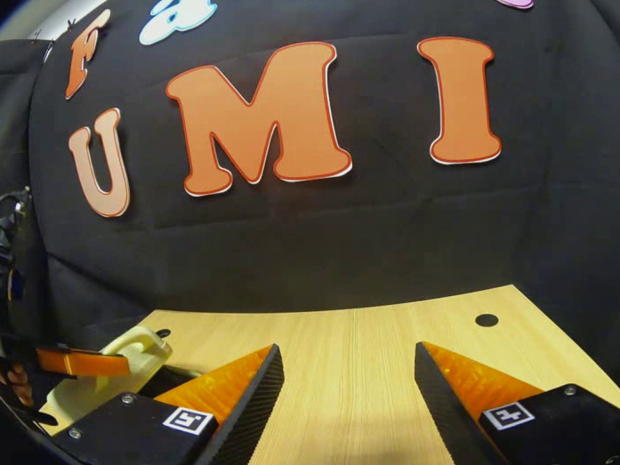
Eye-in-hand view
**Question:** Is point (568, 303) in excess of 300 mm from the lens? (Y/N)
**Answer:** Y

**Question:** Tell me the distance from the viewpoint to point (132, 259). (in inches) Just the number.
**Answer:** 25.5

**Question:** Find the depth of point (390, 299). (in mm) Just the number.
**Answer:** 610

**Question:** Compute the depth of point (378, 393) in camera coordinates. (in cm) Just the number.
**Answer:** 38.7

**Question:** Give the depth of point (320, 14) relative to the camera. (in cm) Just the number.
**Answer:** 38.1

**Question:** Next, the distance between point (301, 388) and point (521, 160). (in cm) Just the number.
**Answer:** 63.7

